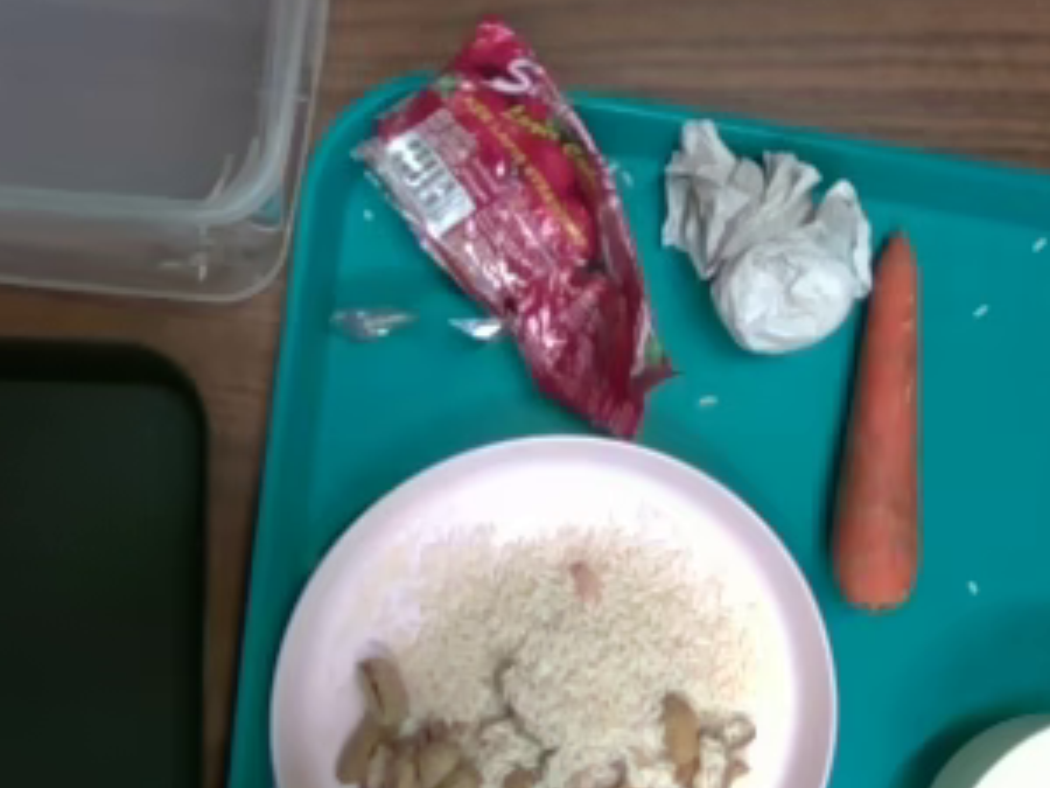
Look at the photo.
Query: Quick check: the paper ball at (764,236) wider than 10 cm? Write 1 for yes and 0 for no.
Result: 0
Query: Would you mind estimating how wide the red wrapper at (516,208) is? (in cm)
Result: 5.8
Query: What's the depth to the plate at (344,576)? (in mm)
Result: 368
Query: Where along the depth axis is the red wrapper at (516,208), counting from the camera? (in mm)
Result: 371
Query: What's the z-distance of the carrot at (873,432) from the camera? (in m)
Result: 0.385
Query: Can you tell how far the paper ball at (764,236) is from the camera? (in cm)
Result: 36.7
